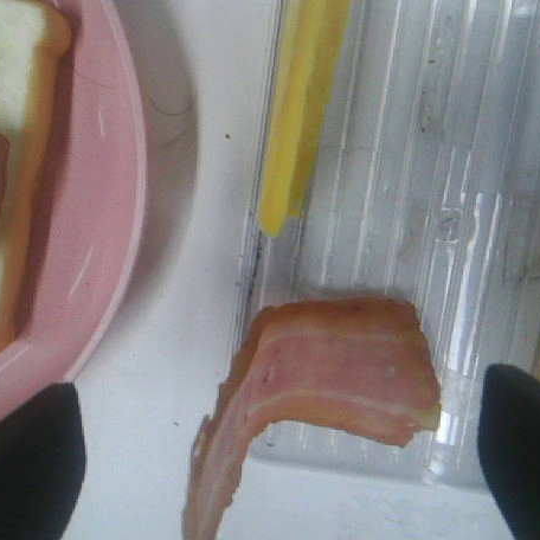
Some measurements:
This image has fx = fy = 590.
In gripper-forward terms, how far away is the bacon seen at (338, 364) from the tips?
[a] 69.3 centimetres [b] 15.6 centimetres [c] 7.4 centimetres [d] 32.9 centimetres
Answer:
[c]
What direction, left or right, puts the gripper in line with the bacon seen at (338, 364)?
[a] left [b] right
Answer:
[b]
